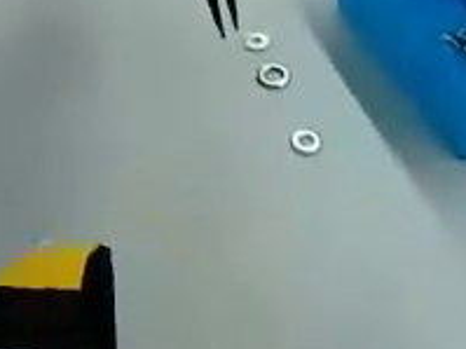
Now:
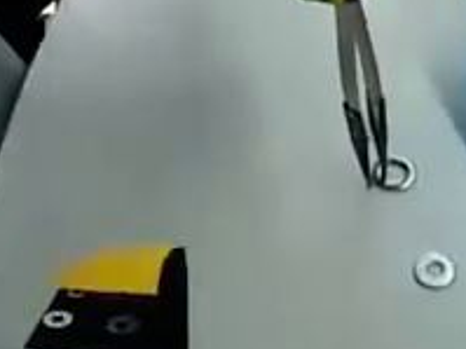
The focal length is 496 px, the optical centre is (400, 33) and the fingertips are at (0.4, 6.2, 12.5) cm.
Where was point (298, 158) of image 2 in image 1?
[193, 72]
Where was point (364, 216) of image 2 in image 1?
[249, 107]
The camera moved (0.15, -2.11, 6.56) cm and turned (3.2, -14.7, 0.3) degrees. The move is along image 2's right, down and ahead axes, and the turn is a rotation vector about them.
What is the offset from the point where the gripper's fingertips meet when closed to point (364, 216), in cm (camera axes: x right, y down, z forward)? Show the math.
In image 1: (249, 107)
Lens distortion: small
With the camera's turn undone = (249, 107) rotated by (-3.2, 14.7, -0.3) degrees = (380, 132)
Disparity in y = 132 - 216 = -84 px
Pixels from centre = 132 - 33 = 99 px
Depth = (focal length * move down - pixels from centre * move ahead) / disparity = (496 * (-2.11) - 99 * 6.56) / (-84) = (-1046.56 - 649.44) / (-84) = -1696 / (-84) = 20.2 cm
Right of the camera ≈ -1.6 cm
Down from the camera ≈ 7.9 cm
Offset = (right, down, depth) - fingertips = (-1.6, 7.9, 20.2) - (0.4, 6.2, 12.5) = (-2.0, 1.7, 7.7) cm
Between the fingers? no
